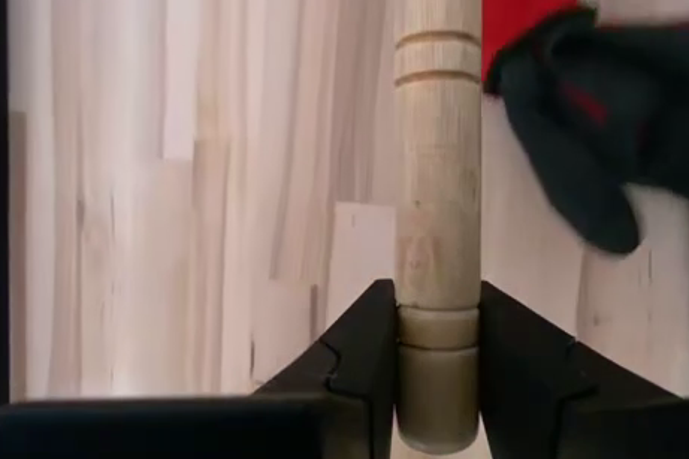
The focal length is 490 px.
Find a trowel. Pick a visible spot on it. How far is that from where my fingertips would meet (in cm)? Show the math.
Where the fingertips would meet: at (434, 307), depth ≈ 11.0 cm
Trowel: at (440, 174), depth ≈ 9.1 cm
Forward = object depth − fingertip depth = 9.1 − 11.0 = -1.9 cm
Right of the fingertips ≈ -0.1 cm
Down from the fingertips ≈ -2.8 cm
Straight-line distance = √(forward² + right² + down²) = √((-1.9)² + (-0.1)² + (-2.8)²) = 3.4 cm
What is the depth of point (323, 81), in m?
0.276
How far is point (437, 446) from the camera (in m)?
0.092
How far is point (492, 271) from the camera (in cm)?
25.7
